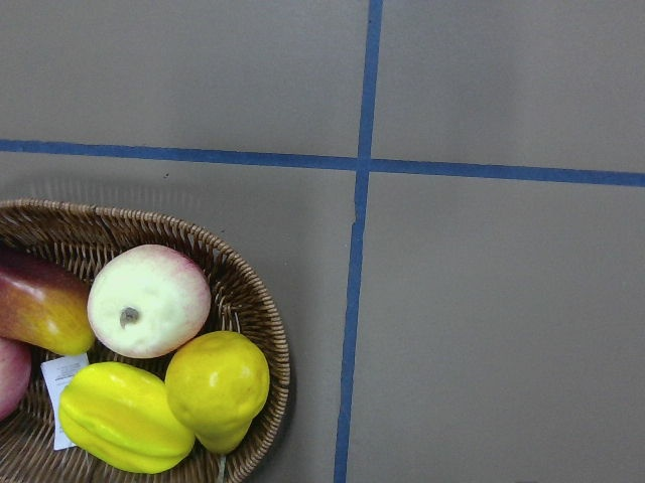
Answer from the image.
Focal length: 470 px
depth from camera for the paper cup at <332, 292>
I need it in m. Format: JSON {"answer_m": null}
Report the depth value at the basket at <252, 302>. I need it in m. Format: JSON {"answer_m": 0.352}
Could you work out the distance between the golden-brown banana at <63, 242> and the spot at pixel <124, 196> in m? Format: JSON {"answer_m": null}
